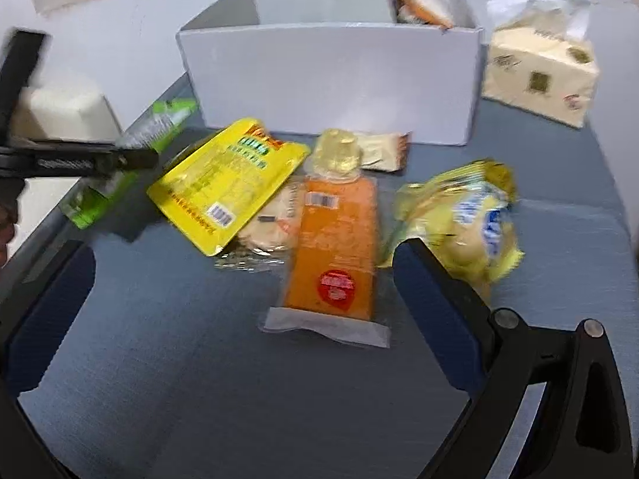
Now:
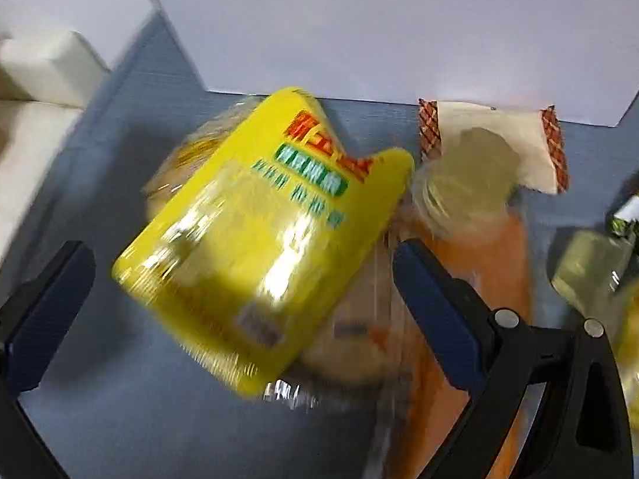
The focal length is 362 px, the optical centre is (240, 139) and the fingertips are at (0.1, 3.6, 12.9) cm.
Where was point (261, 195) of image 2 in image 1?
[228, 157]
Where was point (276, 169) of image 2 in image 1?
[237, 146]
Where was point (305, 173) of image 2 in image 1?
[250, 146]
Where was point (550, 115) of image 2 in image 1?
[407, 136]
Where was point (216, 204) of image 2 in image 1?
[205, 162]
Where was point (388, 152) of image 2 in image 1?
[297, 144]
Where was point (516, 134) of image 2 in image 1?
[374, 142]
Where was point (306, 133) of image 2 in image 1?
[254, 131]
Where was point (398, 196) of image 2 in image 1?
[298, 161]
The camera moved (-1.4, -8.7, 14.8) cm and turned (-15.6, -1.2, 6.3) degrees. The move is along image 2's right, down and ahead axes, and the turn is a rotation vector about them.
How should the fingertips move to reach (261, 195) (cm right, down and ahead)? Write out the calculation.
In image 1: (228, 157)
Lens distortion: small
Corrected for the turn = (228, 157) rotated by (15.6, 1.2, -6.3) degrees = (232, 58)
Shift in y = 58 - 195 = -137 px
Pixels from centre = 58 - 139 = -81 px
Depth = (focal length * move down - pixels from centre * move ahead) / shift = (362 * (-8.7) - (-81) * 14.8) / (-137) = (-3149.4 - (-1198.8)) / (-137) = -1950.6 / (-137) = 14.2 cm
Right of the camera = (x - centre x) * depth / focal length = (261 - 240) * 14.2 / 362 = 0.8 cm
Down from the camera = (y - centre y) * depth / focal length = (195 - 139) * 14.2 / 362 = 2.2 cm
Offset = (right, down, depth) - fingertips = (0.8, 2.2, 14.2) - (0.1, 3.6, 12.9) = (0.7, -1.4, 1.3) cm
Between the fingers? no
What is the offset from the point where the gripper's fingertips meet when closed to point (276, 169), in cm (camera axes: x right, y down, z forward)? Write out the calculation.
In image 1: (237, 146)
Lens distortion: small
Corrected for the turn = (237, 146) rotated by (15.6, 1.2, -6.3) degrees = (240, 46)
Shift in y = 46 - 169 = -123 px
Pixels from centre = 46 - 139 = -93 px
Depth = (focal length * move down - pixels from centre * move ahead) / shift = (362 * (-8.7) - (-93) * 14.8) / (-123) = (-3149.4 - (-1376.4)) / (-123) = -1773 / (-123) = 14.4 cm
Right of the camera = (x - centre x) * depth / focal length = (276 - 240) * 14.4 / 362 = 1.4 cm
Down from the camera = (y - centre y) * depth / focal length = (169 - 139) * 14.4 / 362 = 1.2 cm
Offset = (right, down, depth) - fingertips = (1.4, 1.2, 14.4) - (0.1, 3.6, 12.9) = (1.3, -2.4, 1.5) cm
Between the fingers? no
